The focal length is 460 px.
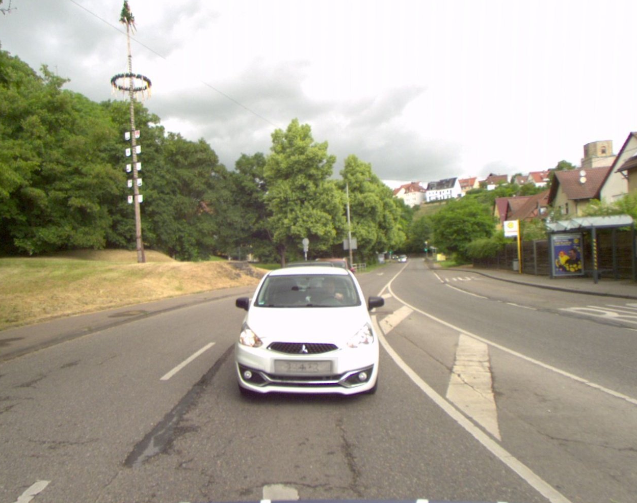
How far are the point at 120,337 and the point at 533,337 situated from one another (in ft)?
29.6

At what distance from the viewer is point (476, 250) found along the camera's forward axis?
4649 centimetres

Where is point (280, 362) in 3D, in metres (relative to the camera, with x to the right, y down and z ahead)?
(-0.44, 1.19, 4.92)

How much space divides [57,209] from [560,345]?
3706 cm

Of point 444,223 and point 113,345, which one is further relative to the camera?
point 444,223

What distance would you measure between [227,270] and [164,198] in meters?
22.5

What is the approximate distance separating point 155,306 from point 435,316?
32.3 ft

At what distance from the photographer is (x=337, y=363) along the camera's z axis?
4754mm

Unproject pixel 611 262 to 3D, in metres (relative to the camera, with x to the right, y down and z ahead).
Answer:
(12.81, 0.53, 22.42)

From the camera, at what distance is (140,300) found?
17.6 m

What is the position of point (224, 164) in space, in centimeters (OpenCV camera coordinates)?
(-1334, -1187, 6288)

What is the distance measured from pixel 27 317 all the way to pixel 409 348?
10150 mm

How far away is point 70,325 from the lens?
1176 cm

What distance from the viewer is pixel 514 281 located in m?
25.1

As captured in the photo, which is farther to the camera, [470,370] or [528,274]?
[528,274]

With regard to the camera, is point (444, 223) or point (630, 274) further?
point (444, 223)

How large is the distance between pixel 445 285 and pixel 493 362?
20379mm

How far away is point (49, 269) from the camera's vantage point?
2502 cm

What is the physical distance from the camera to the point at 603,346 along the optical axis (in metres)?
8.99

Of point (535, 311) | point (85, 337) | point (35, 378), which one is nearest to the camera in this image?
point (35, 378)

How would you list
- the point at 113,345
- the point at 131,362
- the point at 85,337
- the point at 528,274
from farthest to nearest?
the point at 528,274
the point at 85,337
the point at 113,345
the point at 131,362

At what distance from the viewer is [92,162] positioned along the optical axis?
122 feet

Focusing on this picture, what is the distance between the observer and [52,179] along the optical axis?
35460mm
